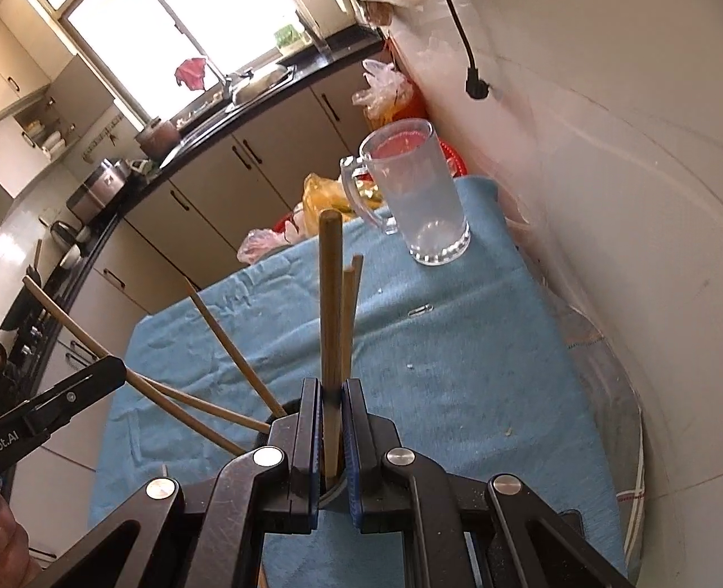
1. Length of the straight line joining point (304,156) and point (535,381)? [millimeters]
~1312 millimeters
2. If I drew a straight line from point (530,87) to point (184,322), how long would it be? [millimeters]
~645 millimeters
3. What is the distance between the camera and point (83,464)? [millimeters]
~786 millimeters
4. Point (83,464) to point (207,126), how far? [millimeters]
~1543 millimeters
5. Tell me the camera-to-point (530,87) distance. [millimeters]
~331 millimeters
